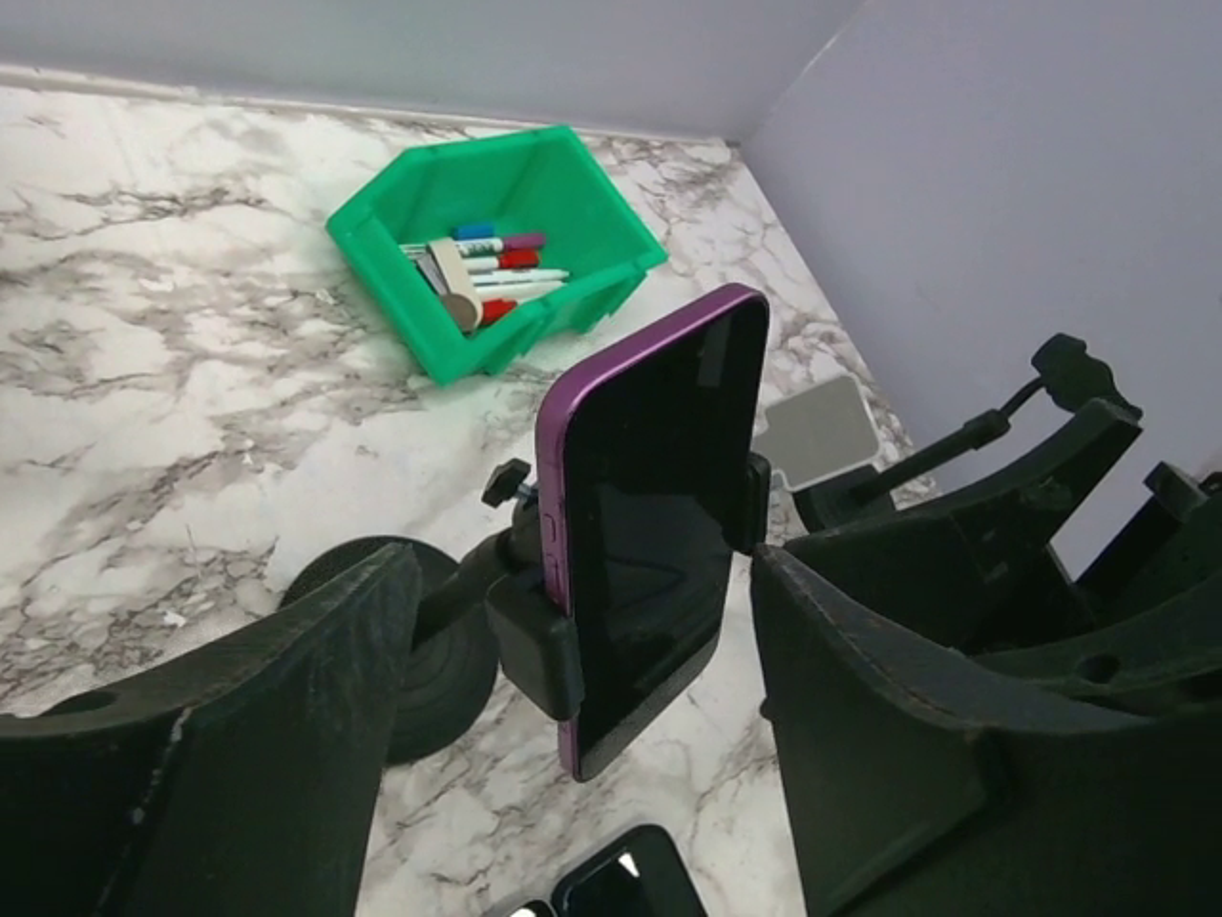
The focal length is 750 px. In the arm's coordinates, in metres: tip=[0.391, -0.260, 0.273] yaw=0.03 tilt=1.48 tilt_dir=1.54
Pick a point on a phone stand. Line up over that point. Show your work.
Phone stand: at (516, 629)
Going straight down, the gripper lands at: (505, 620)
Offset right in the picture ≈ 0.004 m
Offset up in the picture ≈ -0.001 m
Picture right, in the arm's axes = (cos(yaw), sin(yaw)) = (cos(0.03), sin(0.03)) = (1.000, 0.030)
Picture up, in the arm's axes = (-sin(yaw), cos(yaw)) = (-0.030, 1.000)
Move = offset right · picture right + offset up · picture up = 0.004 · (1.000, 0.030) + (-0.001) · (-0.030, 1.000) = (0.004, -0.001) m
Target = tip + move = (0.391, -0.260) + (0.004, -0.001) = (0.395, -0.261) m
Length of the move = √(0.004² + (-0.001)²) = 0.004 m
Lined up before the move (within 0.02 m)? 0.004 < 0.02, so yes
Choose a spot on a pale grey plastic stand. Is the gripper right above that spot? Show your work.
Pale grey plastic stand: at (821, 434)
Going straight down, the gripper lands at: (505, 620)
Offset right in the picture ≈ 0.261 m
Offset up in the picture ≈ 0.222 m
Picture right, in the arm's axes = (cos(yaw), sin(yaw)) = (cos(0.03), sin(0.03)) = (1.000, 0.030)
Picture up, in the arm's axes = (-sin(yaw), cos(yaw)) = (-0.030, 1.000)
Move = offset right · picture right + offset up · picture up = 0.261 · (1.000, 0.030) + 0.222 · (-0.030, 1.000) = (0.254, 0.230) m
Target = tip + move = (0.391, -0.260) + (0.254, 0.230) = (0.645, -0.030) m
Length of the move = √(0.254² + 0.230²) = 0.343 m
Lined up (within 0.02 m)? 0.343 ≥ 0.02, so no
